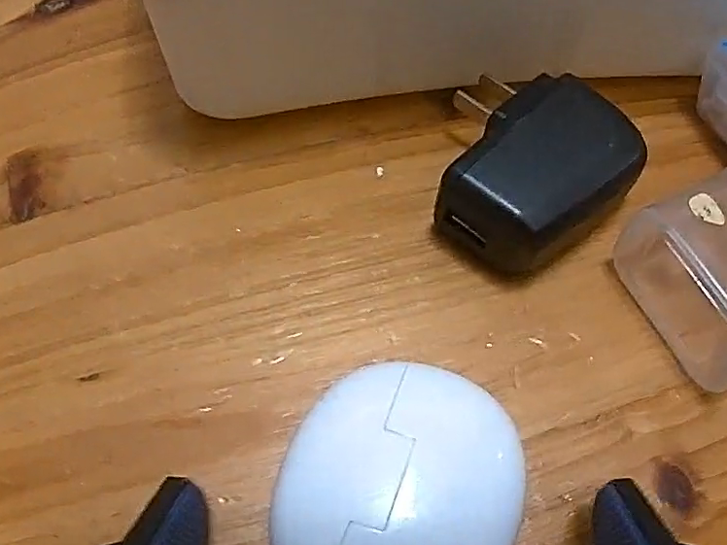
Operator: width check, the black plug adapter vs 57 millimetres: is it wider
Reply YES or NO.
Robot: NO
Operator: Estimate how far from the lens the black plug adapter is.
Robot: 137 millimetres
